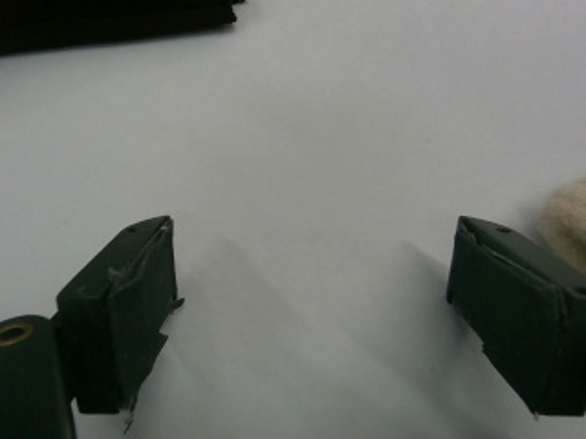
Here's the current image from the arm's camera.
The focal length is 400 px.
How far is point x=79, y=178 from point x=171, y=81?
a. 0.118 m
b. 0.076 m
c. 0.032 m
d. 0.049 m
d
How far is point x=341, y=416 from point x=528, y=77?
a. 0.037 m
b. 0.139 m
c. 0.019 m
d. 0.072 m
b
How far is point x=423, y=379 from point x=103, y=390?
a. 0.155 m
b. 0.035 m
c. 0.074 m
c
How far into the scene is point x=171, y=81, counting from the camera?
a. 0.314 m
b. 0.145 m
b
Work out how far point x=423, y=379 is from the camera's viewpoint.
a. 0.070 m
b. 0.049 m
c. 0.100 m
c
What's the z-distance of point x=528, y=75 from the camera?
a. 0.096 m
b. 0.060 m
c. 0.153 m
c
